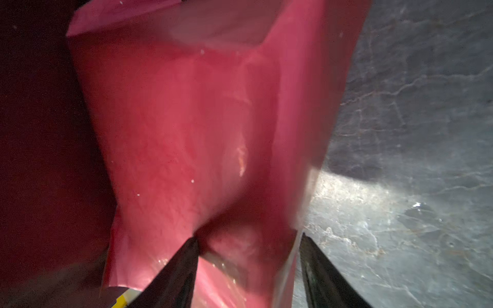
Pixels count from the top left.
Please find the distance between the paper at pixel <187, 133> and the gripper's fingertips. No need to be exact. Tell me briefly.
The Euclidean distance from the gripper fingertips to the paper at pixel <187, 133> is 0.07 meters.
